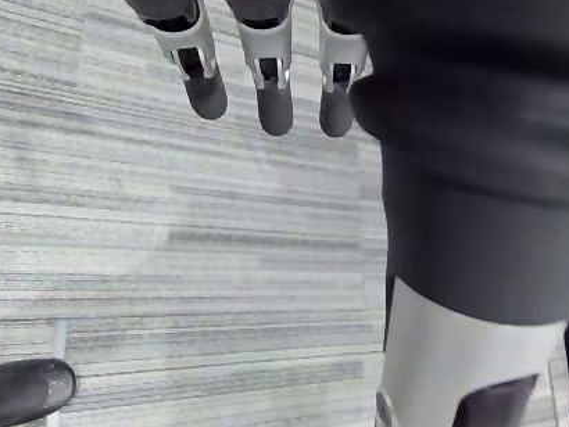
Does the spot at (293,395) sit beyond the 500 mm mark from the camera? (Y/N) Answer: Y.
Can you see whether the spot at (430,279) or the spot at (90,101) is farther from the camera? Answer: The spot at (90,101).
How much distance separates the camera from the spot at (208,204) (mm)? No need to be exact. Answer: 644 mm.
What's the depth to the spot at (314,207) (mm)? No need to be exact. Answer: 708 mm.
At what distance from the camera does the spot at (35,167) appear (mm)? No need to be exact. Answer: 571 mm.
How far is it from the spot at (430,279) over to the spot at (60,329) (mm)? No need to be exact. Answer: 586 mm.
